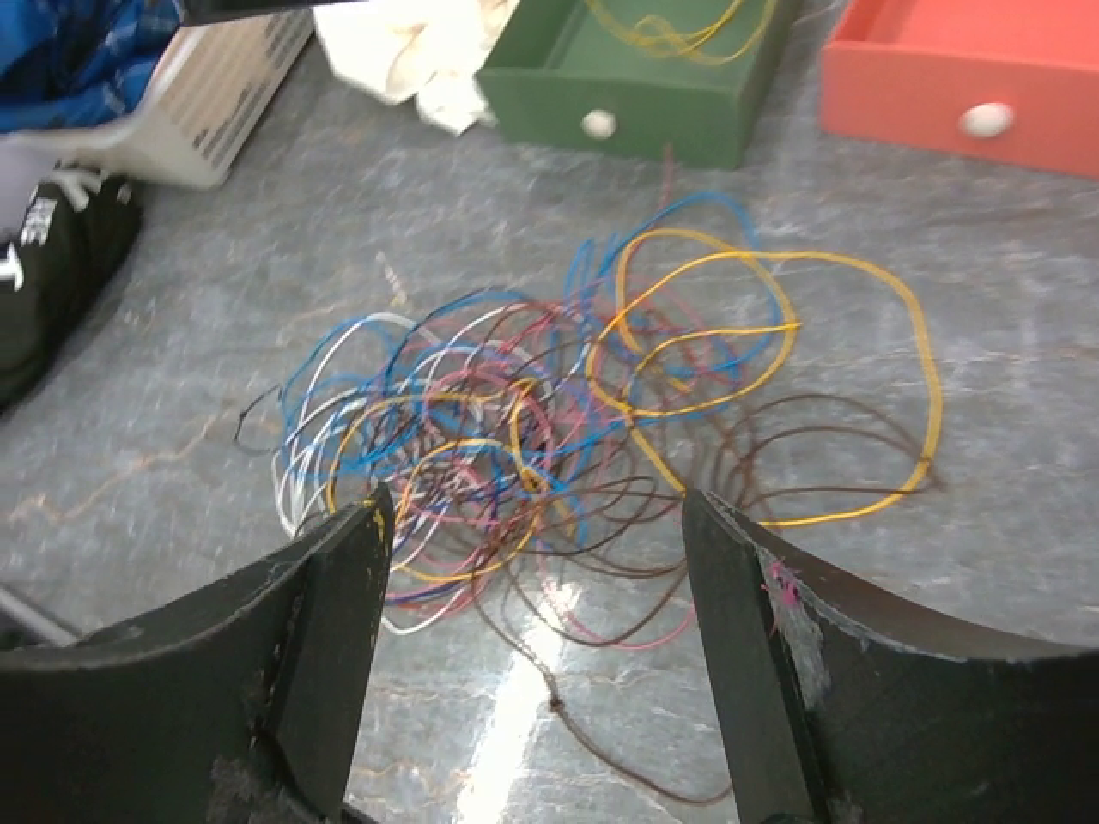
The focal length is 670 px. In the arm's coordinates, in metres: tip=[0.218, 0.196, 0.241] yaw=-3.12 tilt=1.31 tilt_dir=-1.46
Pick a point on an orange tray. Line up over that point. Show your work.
Orange tray: pixel (979, 78)
Where the gripper would land: (679, 626)
Gap right in the picture ≈ 0.190 m
Gap up in the picture ≈ 0.260 m
Picture right, in the arm's axes = (cos(yaw), sin(yaw)) = (cos(-3.12), sin(-3.12)) = (-1.000, -0.022)
Picture up, in the arm's axes = (-sin(yaw), cos(yaw)) = (0.022, -1.000)
Move = gap right × picture right + gap up × picture up = 0.190 × (-1.000, -0.022) + 0.260 × (0.022, -1.000) = (-0.184, -0.264) m
New position = tip + move = (0.218, 0.196) + (-0.184, -0.264) = (0.034, -0.068) m
Distance to move = √((-0.184)² + (-0.264)²) = 0.322 m
Lined up before the move (within 0.02 m)? 0.322 ≥ 0.02, so no
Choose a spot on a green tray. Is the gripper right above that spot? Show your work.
Green tray: pixel (540, 93)
Where the gripper would land: (679, 626)
Gap right in the picture ≈ -0.053 m
Gap up in the picture ≈ 0.338 m
Picture right, in the arm's axes = (cos(yaw), sin(yaw)) = (cos(-3.12), sin(-3.12)) = (-1.000, -0.022)
Picture up, in the arm's axes = (-sin(yaw), cos(yaw)) = (0.022, -1.000)
Move = gap right × picture right + gap up × picture up = -0.053 × (-1.000, -0.022) + 0.338 × (0.022, -1.000) = (0.060, -0.337) m
New position = tip + move = (0.218, 0.196) + (0.060, -0.337) = (0.278, -0.141) m
Distance to move = √(0.060² + (-0.337)²) = 0.342 m
Lined up (within 0.02 m)? 0.342 ≥ 0.02, so no
